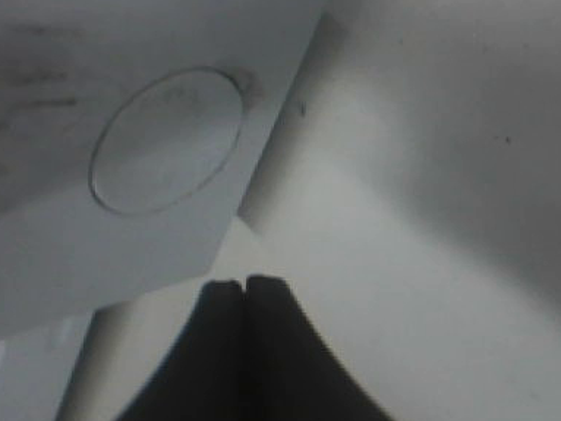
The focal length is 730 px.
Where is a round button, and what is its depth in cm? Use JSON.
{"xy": [169, 141], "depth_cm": 14.2}
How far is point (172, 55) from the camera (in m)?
0.128
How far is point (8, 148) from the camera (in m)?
0.118
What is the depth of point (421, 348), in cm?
16.1
